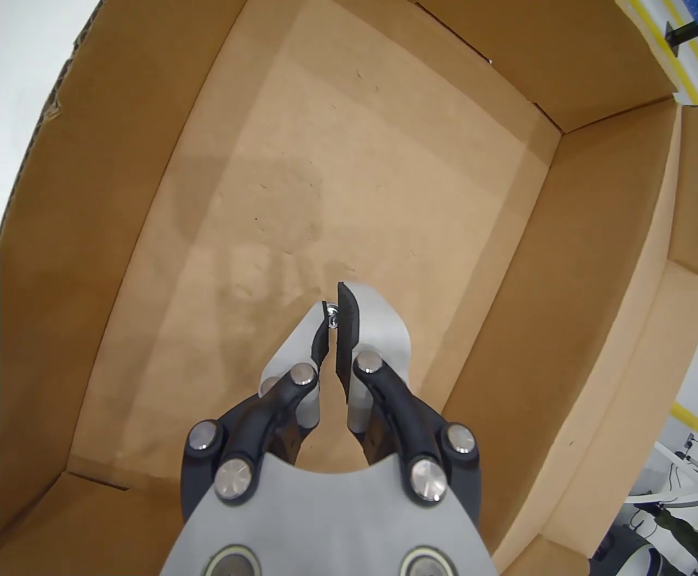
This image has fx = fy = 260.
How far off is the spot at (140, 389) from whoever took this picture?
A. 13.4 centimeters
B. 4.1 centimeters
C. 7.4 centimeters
A.

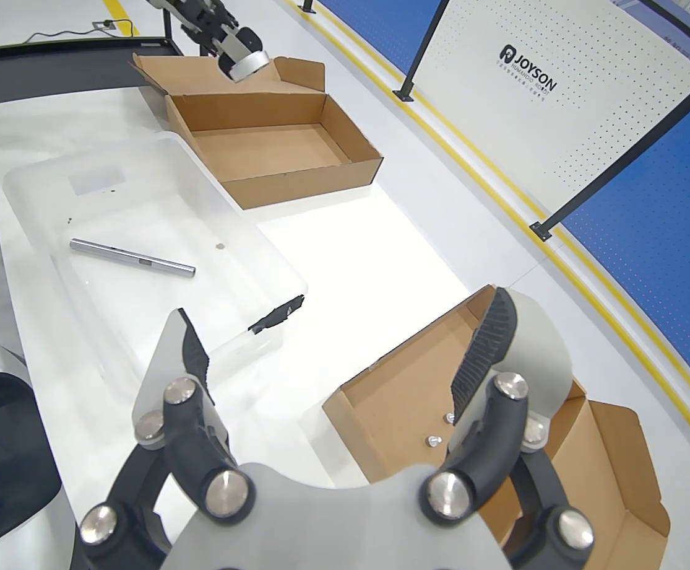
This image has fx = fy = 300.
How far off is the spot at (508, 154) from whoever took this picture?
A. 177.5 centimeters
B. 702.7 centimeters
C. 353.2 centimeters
A.

